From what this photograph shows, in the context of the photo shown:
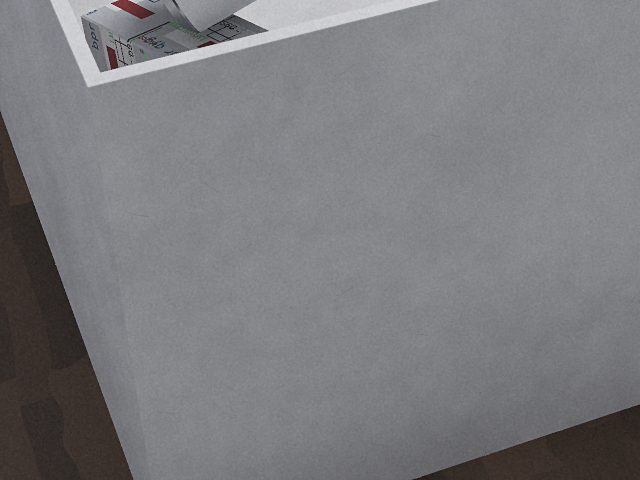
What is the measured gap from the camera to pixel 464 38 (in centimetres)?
41.7

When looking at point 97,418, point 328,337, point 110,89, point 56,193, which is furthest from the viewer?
point 97,418

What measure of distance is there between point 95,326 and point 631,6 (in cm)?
22.5

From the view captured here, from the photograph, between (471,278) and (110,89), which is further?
(471,278)

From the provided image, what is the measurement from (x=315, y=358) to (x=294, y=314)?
0.083 ft

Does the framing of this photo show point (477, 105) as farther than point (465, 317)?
No

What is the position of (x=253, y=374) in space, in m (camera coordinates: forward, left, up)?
(0.484, 0.021, -0.043)

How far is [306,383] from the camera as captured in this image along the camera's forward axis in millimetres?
498

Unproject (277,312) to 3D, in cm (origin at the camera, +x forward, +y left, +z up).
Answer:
(46.8, 1.3, -2.2)

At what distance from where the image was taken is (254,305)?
0.462 metres

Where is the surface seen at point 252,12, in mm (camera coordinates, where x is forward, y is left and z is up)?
(757, 34, 114)

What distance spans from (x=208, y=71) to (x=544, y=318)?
0.183 meters

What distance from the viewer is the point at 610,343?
1.800ft

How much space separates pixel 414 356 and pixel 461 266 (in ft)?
0.136

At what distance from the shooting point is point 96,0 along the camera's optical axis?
0.766 metres

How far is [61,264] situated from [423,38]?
0.249 meters

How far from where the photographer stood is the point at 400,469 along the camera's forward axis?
21.82 inches

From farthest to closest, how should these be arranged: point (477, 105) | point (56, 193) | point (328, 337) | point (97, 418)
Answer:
point (97, 418)
point (56, 193)
point (328, 337)
point (477, 105)

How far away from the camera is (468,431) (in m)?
0.554

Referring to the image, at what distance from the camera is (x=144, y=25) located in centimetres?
66.4

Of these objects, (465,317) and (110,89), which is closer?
(110,89)

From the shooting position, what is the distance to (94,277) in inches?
19.57

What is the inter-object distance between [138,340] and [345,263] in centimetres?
6.7
